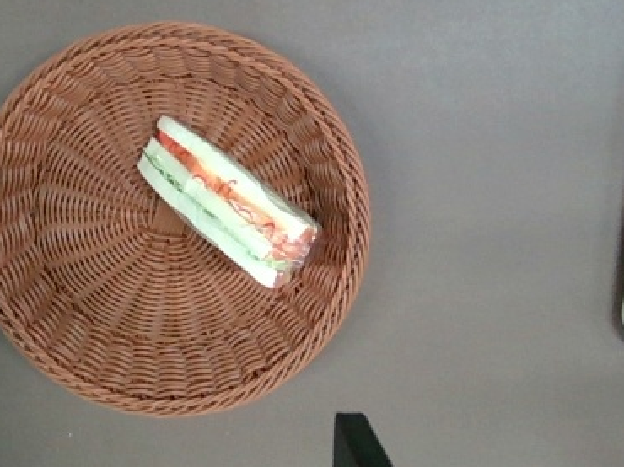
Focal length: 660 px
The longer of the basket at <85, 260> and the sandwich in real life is the basket.
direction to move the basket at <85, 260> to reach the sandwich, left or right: right
